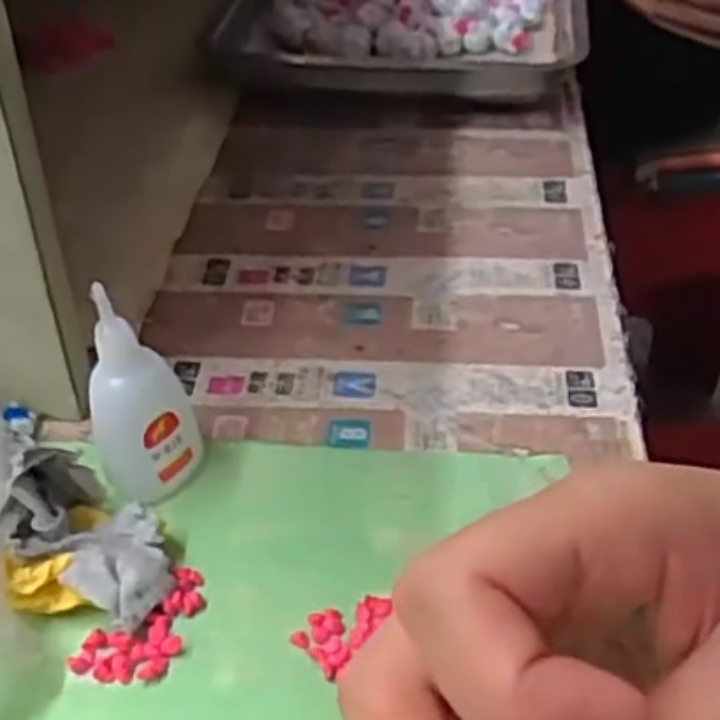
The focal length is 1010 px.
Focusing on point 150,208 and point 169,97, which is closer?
point 150,208

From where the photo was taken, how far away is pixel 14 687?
0.34 m

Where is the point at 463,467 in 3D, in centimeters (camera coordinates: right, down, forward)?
(4.4, 4.7, 43.8)

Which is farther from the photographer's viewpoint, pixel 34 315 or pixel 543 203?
pixel 543 203

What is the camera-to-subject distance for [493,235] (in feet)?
1.89

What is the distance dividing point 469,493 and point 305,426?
0.08 m

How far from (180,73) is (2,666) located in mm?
454

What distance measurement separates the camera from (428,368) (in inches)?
19.31

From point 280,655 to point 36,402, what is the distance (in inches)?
7.23

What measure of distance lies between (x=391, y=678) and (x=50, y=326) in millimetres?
316

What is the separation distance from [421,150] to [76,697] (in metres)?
0.41

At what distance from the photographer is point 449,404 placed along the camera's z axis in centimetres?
47.0

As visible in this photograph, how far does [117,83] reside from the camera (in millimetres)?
685

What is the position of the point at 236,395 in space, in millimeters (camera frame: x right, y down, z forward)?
(-59, 18, 481)

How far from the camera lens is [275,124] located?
681 millimetres

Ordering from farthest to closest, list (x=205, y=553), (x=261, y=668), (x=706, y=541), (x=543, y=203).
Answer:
(x=543, y=203)
(x=205, y=553)
(x=261, y=668)
(x=706, y=541)

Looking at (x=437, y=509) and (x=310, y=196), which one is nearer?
(x=437, y=509)

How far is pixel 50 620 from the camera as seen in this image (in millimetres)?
371

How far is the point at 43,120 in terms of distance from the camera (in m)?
0.65

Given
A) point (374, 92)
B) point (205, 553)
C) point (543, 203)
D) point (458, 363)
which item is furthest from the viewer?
point (374, 92)

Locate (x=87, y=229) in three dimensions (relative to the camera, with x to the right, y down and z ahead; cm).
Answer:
(-15.6, -7.2, 58.8)

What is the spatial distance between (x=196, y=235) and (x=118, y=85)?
15.7cm

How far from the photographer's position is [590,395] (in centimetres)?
47.3
